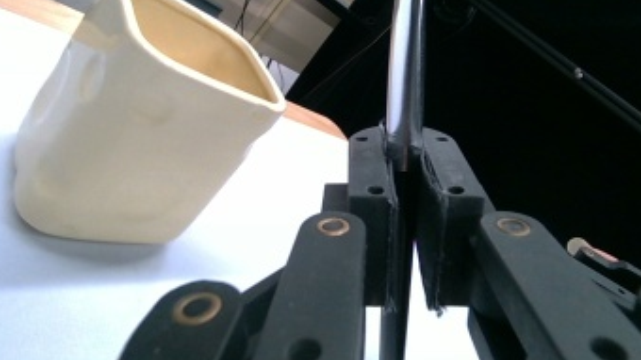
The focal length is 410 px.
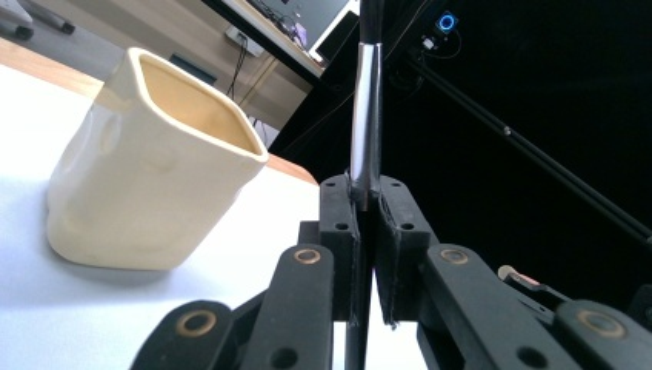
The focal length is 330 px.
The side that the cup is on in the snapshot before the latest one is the left.
